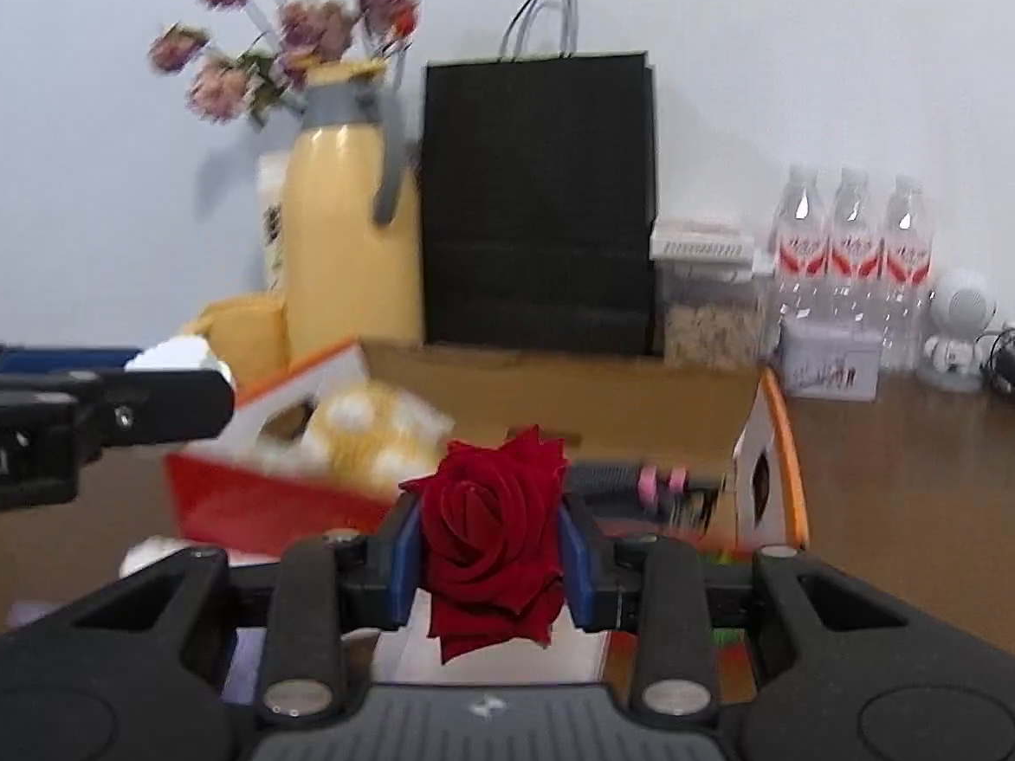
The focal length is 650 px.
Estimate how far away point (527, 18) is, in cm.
69.1
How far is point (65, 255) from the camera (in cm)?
107.7
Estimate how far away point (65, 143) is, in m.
1.007
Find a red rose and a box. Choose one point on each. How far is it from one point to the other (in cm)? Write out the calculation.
Red rose: at (490, 573), depth ≈ 12.8 cm
Box: at (827, 362), depth ≈ 56.4 cm
Difference across the image ≈ 32.9 cm
Depth difference = 56.4 − 12.8 = 43.6 cm
Total distance = √(difference across the image² + depth difference²) = √(32.9² + 43.6²) = 54.6 cm
